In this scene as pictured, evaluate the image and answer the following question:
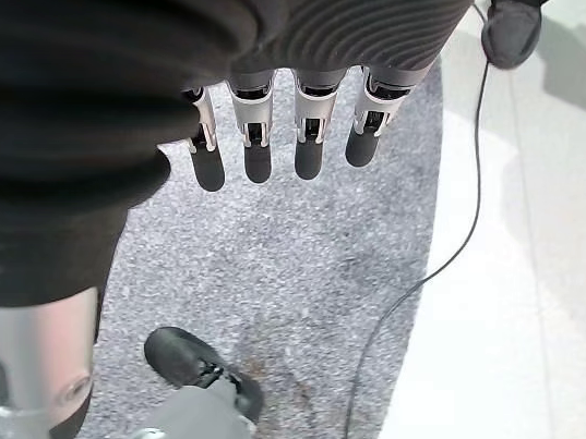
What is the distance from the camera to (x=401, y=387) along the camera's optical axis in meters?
0.543

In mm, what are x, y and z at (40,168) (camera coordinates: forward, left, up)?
(47, 34, 7)

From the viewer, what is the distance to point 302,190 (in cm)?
64.6

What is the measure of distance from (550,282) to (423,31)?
0.752 m

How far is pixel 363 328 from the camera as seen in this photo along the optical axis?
0.568 meters

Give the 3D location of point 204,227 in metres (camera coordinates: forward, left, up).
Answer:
(0.586, 0.150, -0.014)

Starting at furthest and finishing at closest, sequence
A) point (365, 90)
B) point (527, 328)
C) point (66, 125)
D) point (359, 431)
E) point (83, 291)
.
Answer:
1. point (527, 328)
2. point (359, 431)
3. point (365, 90)
4. point (83, 291)
5. point (66, 125)

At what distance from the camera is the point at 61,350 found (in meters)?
0.069

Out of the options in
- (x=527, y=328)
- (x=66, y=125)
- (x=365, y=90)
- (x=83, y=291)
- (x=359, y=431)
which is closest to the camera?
(x=66, y=125)

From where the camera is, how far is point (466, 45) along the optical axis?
87.6cm

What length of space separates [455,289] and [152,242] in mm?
535

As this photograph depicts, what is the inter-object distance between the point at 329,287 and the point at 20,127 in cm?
56.4

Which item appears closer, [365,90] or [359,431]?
[365,90]

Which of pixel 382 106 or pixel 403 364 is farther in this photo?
pixel 403 364

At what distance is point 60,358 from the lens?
70 millimetres

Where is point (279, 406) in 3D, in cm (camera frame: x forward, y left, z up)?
(49.9, 1.9, -28.4)

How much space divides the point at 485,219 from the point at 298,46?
707 millimetres

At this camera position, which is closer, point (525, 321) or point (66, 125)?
point (66, 125)

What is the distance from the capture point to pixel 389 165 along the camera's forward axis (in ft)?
2.301

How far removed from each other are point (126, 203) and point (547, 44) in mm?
1180

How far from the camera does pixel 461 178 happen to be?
723mm

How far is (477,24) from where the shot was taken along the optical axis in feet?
2.991

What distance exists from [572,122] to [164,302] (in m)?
0.962
